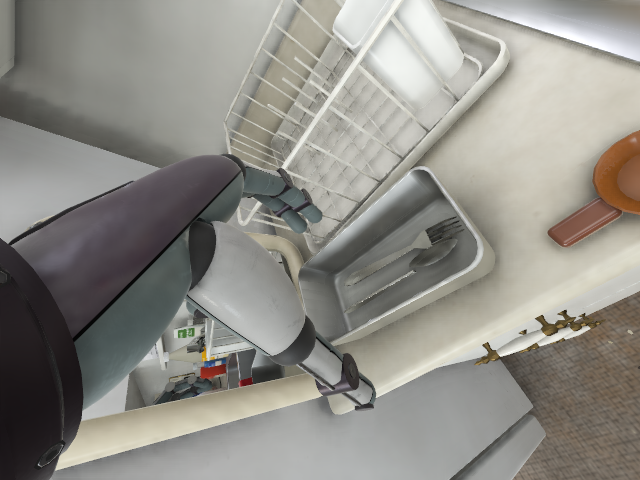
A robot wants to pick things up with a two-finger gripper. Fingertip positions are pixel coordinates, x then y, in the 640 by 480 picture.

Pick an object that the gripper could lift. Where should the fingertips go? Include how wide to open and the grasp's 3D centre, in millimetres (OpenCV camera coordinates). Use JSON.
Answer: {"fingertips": [[428, 242], [454, 271]], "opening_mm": 44, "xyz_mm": [135, 18, 291]}

